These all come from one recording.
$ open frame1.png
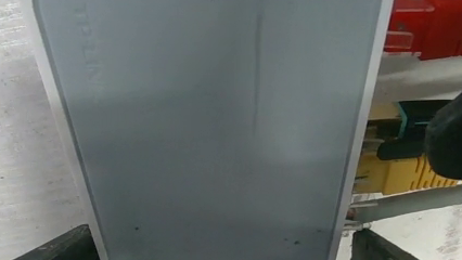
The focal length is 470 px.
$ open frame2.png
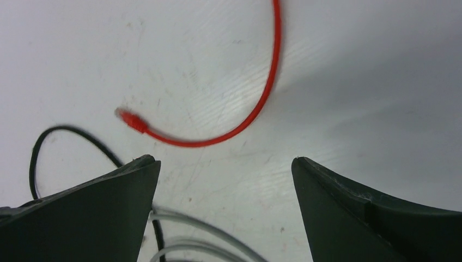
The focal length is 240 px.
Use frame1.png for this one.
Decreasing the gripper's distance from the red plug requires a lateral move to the right.
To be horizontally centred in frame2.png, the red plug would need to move right.
